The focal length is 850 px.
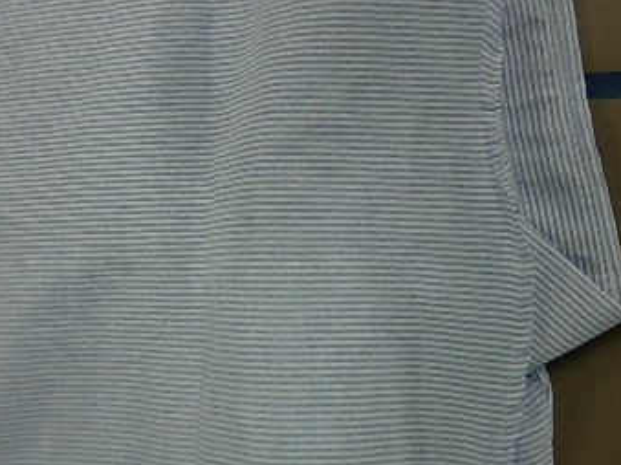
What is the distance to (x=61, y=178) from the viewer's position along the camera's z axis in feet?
1.217

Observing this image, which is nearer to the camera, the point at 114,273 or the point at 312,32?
the point at 312,32

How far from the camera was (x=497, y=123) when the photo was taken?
11.89 inches

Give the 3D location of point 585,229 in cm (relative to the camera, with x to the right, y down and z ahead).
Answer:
(10.0, -0.1, 30.3)

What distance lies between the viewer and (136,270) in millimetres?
357

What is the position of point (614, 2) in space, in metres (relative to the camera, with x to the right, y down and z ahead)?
(0.112, -0.084, 0.303)

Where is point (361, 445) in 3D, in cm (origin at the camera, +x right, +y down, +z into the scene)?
(1.9, 7.9, 31.6)

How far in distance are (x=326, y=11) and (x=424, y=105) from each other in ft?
0.165

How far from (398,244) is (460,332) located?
40 mm

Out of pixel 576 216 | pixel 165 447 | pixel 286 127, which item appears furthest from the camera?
pixel 165 447

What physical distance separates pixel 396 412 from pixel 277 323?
57mm

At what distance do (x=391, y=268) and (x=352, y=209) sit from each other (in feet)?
0.087

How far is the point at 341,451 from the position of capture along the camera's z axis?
1.043 ft

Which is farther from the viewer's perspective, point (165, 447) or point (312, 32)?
point (165, 447)

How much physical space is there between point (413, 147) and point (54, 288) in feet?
0.544

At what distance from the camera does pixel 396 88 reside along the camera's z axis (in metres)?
0.314

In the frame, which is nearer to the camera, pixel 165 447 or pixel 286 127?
pixel 286 127

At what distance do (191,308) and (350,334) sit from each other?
70mm

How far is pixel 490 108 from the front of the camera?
30.5cm

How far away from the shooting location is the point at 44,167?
0.375 metres

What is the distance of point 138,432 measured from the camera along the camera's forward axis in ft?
1.169

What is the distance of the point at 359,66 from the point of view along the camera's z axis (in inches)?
12.38

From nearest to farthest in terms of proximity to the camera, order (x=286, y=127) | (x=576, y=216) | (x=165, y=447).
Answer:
(x=576, y=216)
(x=286, y=127)
(x=165, y=447)
